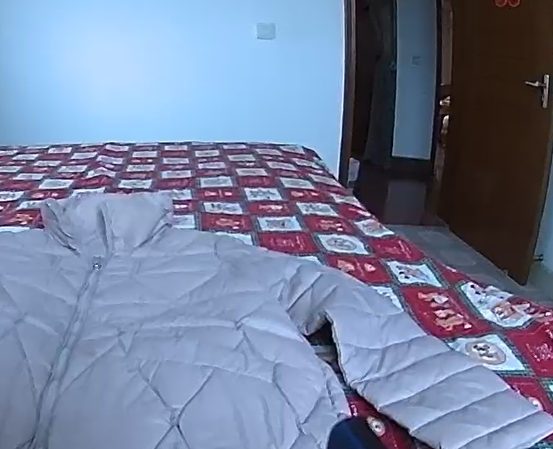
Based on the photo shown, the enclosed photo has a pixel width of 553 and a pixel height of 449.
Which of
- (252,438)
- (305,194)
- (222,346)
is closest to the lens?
(252,438)

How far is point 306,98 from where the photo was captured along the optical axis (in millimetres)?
2673

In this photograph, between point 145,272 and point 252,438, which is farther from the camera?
point 145,272

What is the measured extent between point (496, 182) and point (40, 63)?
2531 mm

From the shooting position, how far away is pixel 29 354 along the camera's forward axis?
40.0 cm

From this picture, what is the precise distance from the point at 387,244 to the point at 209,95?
1.896m

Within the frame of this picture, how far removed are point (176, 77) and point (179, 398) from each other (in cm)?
235.7

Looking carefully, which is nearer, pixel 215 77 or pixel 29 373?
pixel 29 373

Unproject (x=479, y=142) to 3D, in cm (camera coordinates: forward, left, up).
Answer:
(270.7, -121.7, 48.5)

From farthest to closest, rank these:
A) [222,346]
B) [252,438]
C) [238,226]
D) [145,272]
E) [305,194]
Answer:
[305,194], [238,226], [145,272], [222,346], [252,438]

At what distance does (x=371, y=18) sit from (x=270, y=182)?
352.5 cm

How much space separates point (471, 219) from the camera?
2.820 meters

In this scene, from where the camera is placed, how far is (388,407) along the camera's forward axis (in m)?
0.428

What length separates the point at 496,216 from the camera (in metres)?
2.571

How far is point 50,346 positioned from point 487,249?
8.672 feet

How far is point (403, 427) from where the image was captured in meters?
0.418

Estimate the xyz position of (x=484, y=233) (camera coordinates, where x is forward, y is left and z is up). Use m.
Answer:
(2.681, -1.218, -0.022)

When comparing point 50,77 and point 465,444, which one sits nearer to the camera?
point 465,444

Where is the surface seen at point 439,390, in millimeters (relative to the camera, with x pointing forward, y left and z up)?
(437, -164, -148)

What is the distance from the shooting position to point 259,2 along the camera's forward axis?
2461 mm

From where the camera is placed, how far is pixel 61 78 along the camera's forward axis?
7.739ft

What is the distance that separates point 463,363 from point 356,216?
572 millimetres

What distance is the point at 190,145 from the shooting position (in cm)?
168.1
